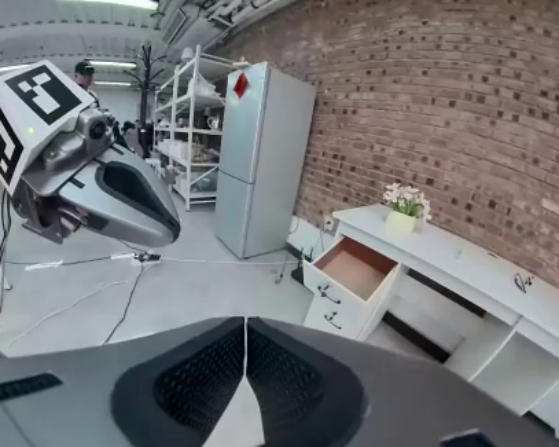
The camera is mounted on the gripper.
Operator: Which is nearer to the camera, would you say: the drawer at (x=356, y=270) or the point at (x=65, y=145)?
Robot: The closer one is the point at (x=65, y=145).
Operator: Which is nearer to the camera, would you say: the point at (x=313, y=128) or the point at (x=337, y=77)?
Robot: The closer one is the point at (x=337, y=77).
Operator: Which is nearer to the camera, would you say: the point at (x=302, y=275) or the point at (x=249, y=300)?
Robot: The closer one is the point at (x=249, y=300).
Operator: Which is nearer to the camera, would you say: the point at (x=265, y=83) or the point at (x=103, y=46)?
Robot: The closer one is the point at (x=265, y=83).
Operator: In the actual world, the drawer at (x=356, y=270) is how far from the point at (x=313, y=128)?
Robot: I get 129 cm.
